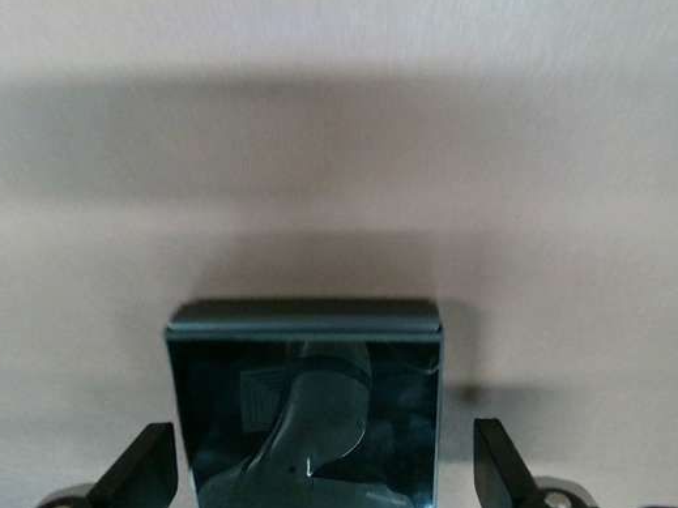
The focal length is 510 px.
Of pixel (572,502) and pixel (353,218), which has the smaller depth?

pixel (572,502)

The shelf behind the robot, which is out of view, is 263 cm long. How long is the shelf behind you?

263 cm

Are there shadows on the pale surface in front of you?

Yes, there are.

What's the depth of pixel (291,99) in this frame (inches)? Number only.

4.7

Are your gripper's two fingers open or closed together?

Your two fingers are open, with a gap between them.

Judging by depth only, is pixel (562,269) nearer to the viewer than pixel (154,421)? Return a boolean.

true

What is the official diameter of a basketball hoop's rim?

18 inches (about 46 cm)

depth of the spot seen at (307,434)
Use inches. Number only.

5.1

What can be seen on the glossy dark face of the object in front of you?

Its glossy dark face shows a mirror-like reflection of curved, pale grey shapes.

